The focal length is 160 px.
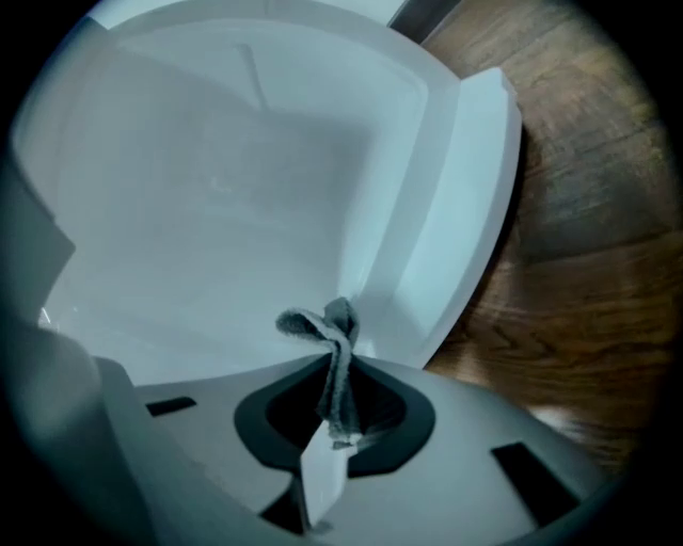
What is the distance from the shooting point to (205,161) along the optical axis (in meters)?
0.15

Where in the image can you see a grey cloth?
(333, 353)
